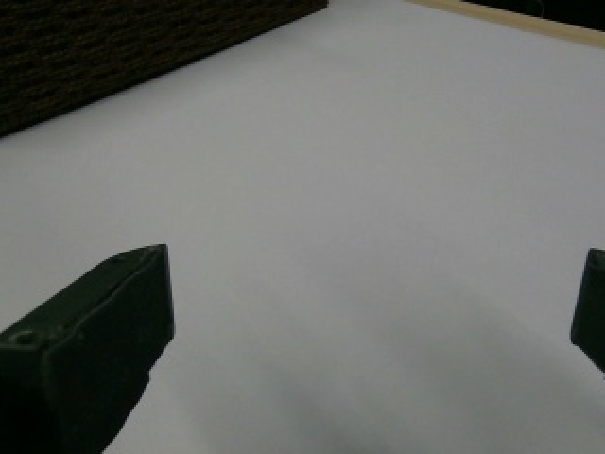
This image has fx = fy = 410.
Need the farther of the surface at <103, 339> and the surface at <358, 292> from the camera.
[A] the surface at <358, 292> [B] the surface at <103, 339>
[A]
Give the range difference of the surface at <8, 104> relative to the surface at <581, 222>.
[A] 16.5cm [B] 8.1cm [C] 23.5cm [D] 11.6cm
[D]
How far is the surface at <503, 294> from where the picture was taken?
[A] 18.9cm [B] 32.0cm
[A]
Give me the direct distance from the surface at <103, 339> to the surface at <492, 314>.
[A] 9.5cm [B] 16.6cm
[B]
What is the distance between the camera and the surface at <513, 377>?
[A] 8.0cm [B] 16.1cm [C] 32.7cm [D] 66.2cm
[B]
